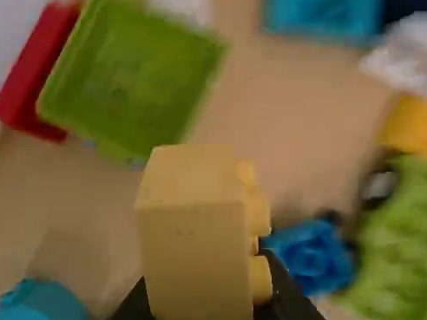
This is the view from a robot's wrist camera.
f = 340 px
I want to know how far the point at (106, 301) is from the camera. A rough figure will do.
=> 199 millimetres
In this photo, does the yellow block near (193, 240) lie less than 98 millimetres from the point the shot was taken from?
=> Yes
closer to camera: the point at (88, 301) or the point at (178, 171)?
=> The point at (178, 171)
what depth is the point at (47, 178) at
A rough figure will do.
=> 196 millimetres
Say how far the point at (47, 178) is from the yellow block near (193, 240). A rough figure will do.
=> 164 millimetres
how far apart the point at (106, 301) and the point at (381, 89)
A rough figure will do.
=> 212 millimetres
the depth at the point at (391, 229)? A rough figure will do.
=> 189 millimetres
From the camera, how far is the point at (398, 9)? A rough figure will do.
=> 185 millimetres
